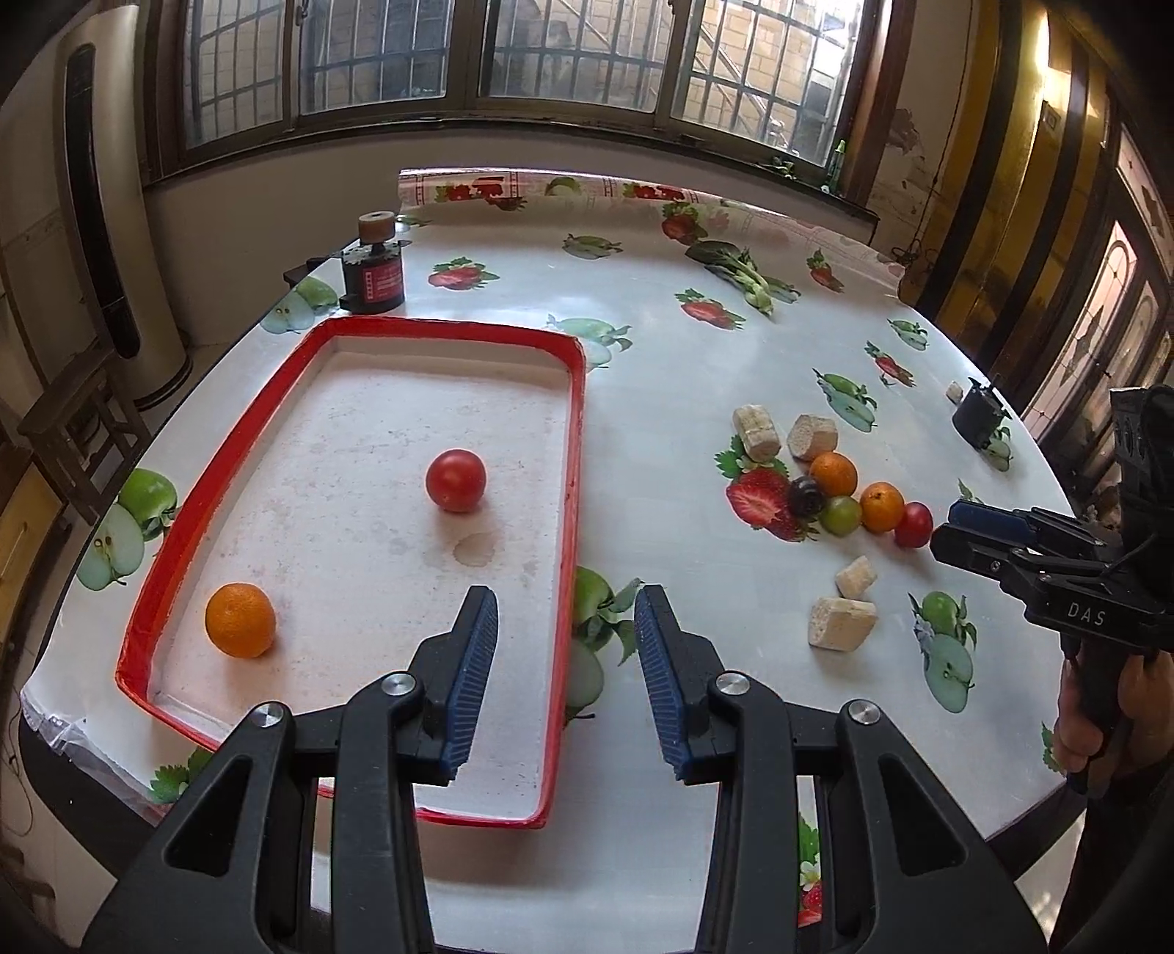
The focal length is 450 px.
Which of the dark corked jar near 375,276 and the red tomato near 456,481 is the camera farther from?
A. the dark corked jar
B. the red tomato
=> A.
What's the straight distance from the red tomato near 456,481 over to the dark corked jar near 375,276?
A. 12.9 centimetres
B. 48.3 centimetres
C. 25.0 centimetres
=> C.
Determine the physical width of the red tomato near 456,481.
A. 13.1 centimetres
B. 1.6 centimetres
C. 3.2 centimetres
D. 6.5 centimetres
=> C.
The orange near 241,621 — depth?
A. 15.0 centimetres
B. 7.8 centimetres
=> A.
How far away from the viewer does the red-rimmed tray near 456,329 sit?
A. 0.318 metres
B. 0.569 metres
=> A.
